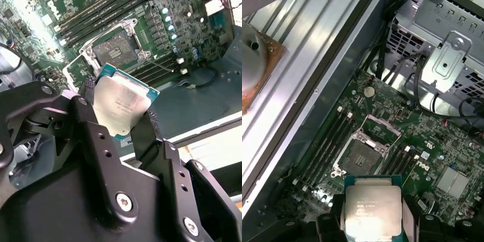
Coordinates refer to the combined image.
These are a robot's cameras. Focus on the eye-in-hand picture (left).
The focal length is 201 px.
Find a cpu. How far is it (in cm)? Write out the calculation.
Position in the image: (125, 109)
Endpoints: (94, 90), (141, 116)
Size in the image = sqrt((141 - 94)^2 + (116 - 90)^2) = 54 px
Real size ≈ 3.9 cm
Depth = focal length * real size / size in the image = 201 * 3.9 / 54 = 14.5 cm
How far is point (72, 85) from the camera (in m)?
0.302
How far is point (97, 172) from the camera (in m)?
0.069
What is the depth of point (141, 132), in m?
0.145
